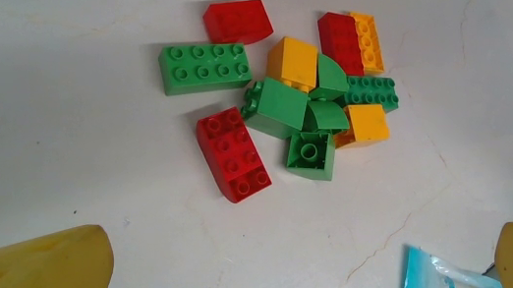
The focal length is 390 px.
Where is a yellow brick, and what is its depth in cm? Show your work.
Position in the image: (292, 59)
Edges: (269, 53), (316, 71)
Apparent span = sqrt((316 - 269)^2 + (71 - 53)^2) = 50 px
Actual span ≈ 4.3 cm
Distance from the camera = focal length * actual span / apparent span = 390 * 4.3 / 50 = 33.5 cm
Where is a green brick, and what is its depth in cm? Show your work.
Position in the image: (192, 69)
Edges: (161, 72), (248, 62)
Apparent span = sqrt((248 - 161)^2 + (72 - 62)^2) = 88 px
Actual span ≈ 6.5 cm
Distance from the camera = focal length * actual span / apparent span = 390 * 6.5 / 88 = 28.8 cm
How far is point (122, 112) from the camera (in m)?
0.263
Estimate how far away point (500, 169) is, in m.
0.454
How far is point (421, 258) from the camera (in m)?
0.346
